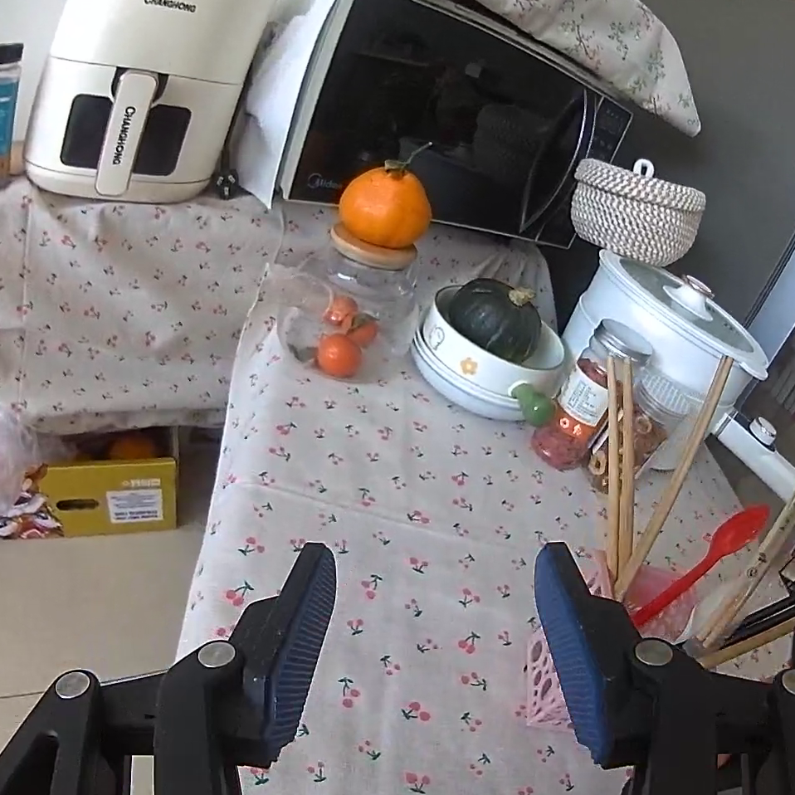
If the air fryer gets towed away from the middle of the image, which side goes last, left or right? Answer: right
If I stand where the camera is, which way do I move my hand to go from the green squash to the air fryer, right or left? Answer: left
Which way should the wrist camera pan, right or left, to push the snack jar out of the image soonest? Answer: left
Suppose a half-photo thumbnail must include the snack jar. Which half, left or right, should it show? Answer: right
